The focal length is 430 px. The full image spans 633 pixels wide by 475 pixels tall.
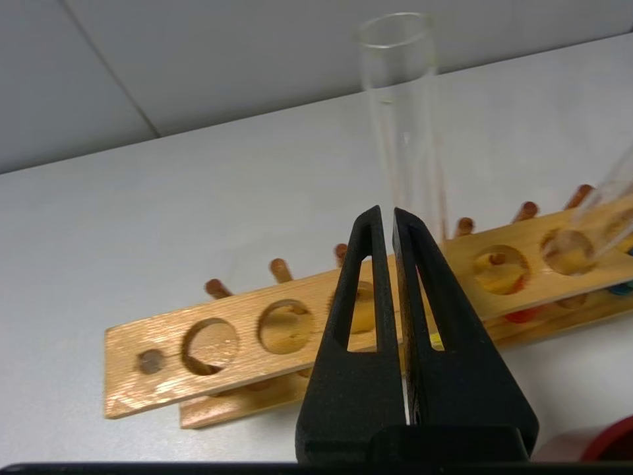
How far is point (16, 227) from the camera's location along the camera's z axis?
329 millimetres

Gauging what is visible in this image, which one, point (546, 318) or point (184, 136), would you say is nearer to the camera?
point (546, 318)

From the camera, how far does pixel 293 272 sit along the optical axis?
27.6 centimetres

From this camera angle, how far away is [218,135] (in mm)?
342

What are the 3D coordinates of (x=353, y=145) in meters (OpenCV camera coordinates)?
(0.029, -0.069, 0.317)

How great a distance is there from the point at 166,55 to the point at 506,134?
0.806 feet

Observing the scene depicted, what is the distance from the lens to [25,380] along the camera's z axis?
271 millimetres

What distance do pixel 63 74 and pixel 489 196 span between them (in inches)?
11.69

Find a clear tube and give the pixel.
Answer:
[401, 118]

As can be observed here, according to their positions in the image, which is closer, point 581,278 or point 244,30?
point 581,278

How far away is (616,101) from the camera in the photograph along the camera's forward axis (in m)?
0.299

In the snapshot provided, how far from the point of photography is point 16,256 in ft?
1.036

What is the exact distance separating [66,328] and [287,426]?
0.517ft

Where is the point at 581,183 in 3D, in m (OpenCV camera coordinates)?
(0.179, -0.037, 0.272)

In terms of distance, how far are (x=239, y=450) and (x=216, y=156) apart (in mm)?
205

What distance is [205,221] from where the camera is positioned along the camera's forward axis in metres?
0.305

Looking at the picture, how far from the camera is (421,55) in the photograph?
0.319 m

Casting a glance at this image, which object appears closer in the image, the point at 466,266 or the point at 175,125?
the point at 466,266
